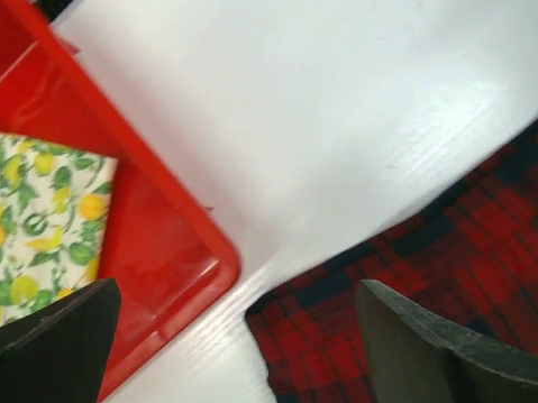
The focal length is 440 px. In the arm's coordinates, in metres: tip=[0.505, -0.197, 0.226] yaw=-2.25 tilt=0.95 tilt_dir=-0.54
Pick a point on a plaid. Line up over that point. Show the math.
Plaid: at (505, 256)
Spot straight below the gripper: (295, 271)
Offset right in the picture ~ 0.149 m
Offset up in the picture ~ 0.010 m
Picture right, in the arm's axes = (cos(yaw), sin(yaw)) = (cos(-2.25), sin(-2.25)) = (-0.628, -0.778)
Picture up, in the arm's axes = (-sin(yaw), cos(yaw)) = (0.778, -0.628)
Move = offset right * picture right + offset up * picture up = 0.149 * (-0.628, -0.778) + 0.010 * (0.778, -0.628) = (-0.086, -0.122) m
Target = tip + move = (0.505, -0.197) + (-0.086, -0.122) = (0.419, -0.319) m
Length of the move = sqrt((-0.086)**2 + (-0.122)**2) = 0.149 m
Already lined up (within 0.02 m)? 0.149 >= 0.02, so no
